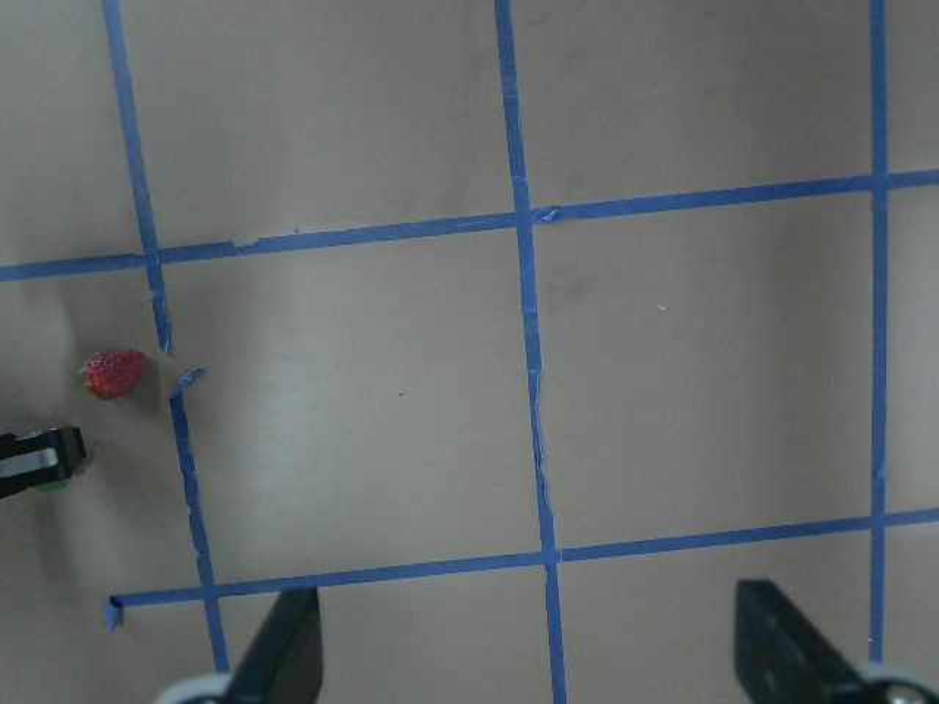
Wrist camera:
### Is the gap between the fingertips and the strawberry at [112, 373] smaller than 200 mm? Answer yes or no.
no

